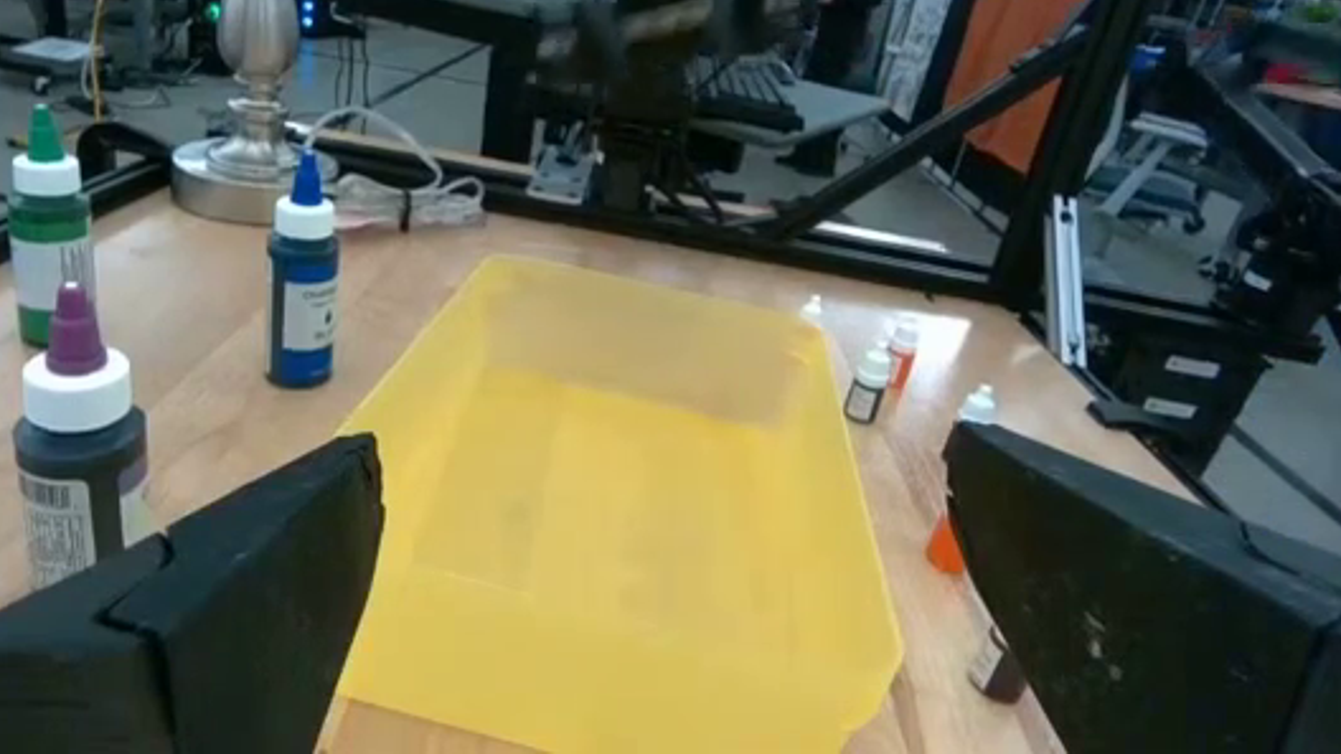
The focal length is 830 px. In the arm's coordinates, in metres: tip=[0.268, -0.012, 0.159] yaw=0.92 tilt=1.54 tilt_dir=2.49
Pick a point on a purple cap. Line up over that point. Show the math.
Purple cap: pixel (74, 338)
Where the gripper would land: below the picture
Gap right in the picture: about -0.145 m
Gap up in the picture: about 0.112 m
Picture right, in the arm's axes = (cos(yaw), sin(yaw)) = (cos(0.92), sin(0.92)) = (0.606, 0.796)
Picture up, in the arm's axes = (-sin(yaw), cos(yaw)) = (-0.796, 0.606)
Move = gap right * picture right + gap up * picture up = -0.145 * (0.606, 0.796) + 0.112 * (-0.796, 0.606) = (-0.177, -0.048) m
New position = tip + move = (0.268, -0.012) + (-0.177, -0.048) = (0.091, -0.060) m
Distance to move = sqrt((-0.177)^2 + (-0.048)^2) = 0.183 m
Lined up to begin with (within 0.02 m)? 0.183 >= 0.02, so no
